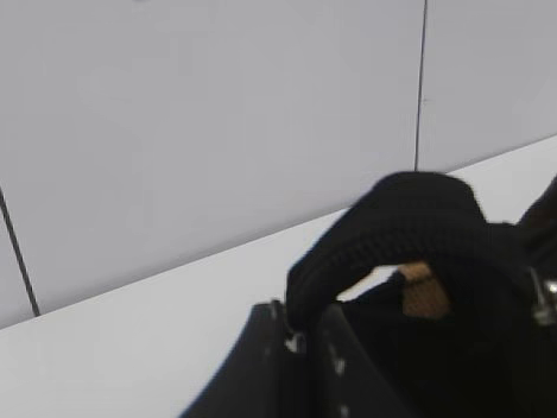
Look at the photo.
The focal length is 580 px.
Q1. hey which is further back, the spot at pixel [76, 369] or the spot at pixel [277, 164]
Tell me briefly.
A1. The spot at pixel [277, 164] is further.

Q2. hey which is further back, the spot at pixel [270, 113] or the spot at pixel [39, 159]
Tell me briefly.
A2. The spot at pixel [270, 113] is further.

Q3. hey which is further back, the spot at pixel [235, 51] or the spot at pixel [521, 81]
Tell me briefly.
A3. The spot at pixel [521, 81] is further.

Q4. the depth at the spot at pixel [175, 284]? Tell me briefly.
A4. Close to 50.5 cm.

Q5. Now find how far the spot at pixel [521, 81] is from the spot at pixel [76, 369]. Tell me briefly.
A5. Close to 51.7 cm.

